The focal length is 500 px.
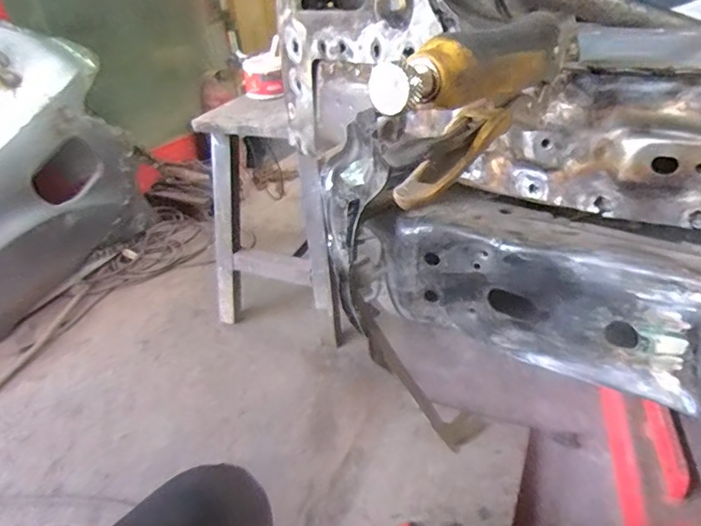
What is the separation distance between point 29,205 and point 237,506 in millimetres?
1338

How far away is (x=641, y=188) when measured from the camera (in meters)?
0.333

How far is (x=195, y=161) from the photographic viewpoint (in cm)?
209.3

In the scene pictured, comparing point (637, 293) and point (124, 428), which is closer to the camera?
point (637, 293)

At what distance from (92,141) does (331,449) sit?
1.206 meters

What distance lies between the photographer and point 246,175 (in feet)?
7.457

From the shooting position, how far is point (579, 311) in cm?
37.9

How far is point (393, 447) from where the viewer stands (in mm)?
1041

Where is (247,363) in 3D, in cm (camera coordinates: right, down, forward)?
(-27.1, 26.5, 131.6)

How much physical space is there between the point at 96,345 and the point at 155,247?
0.503 meters

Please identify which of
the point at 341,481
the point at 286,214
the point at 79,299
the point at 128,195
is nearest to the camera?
the point at 341,481

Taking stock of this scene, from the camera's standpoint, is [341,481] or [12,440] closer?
[341,481]

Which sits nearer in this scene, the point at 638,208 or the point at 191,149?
the point at 638,208

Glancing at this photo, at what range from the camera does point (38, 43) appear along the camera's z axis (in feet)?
5.001

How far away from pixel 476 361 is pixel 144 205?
4.281 feet

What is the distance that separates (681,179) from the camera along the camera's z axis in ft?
1.043

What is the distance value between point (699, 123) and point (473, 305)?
0.212 m

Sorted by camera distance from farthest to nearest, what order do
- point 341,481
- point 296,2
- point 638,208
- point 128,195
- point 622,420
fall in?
point 128,195 > point 341,481 > point 622,420 > point 296,2 > point 638,208

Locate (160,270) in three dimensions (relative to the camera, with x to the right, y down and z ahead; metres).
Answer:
(-0.641, 0.027, 1.686)

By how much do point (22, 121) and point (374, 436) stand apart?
4.421 ft

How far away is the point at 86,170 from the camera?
5.115 ft

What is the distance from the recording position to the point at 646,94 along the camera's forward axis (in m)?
0.314

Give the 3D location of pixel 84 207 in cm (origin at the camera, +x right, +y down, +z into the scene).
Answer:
(-82.5, -17.2, 155.3)
